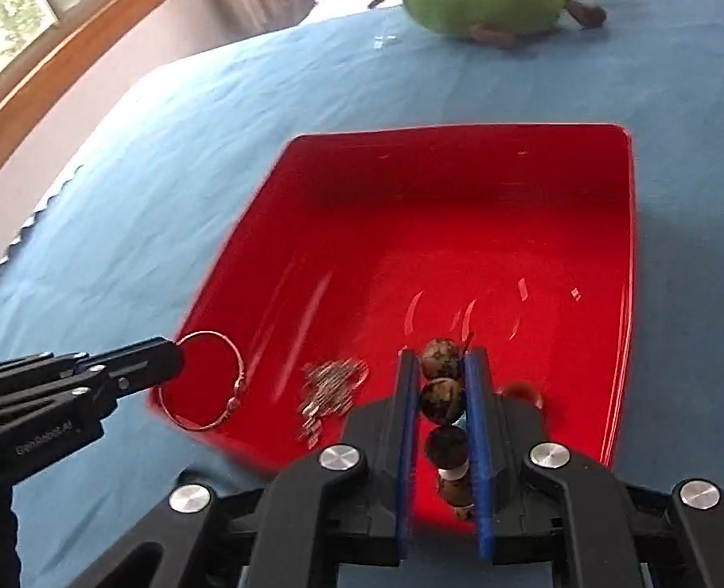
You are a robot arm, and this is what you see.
distance from camera to the surface at (333, 243)	381 millimetres.
closer to camera (the surface at (73, 295) vs the surface at (703, 9))	The surface at (703, 9).
camera range to the surface at (21, 171)	1236 millimetres.
camera distance the surface at (372, 56) minus the surface at (515, 4)	132 millimetres.
real distance the surface at (515, 4) to the surface at (387, 278)	306 millimetres.
depth at the surface at (387, 278)	341 millimetres.
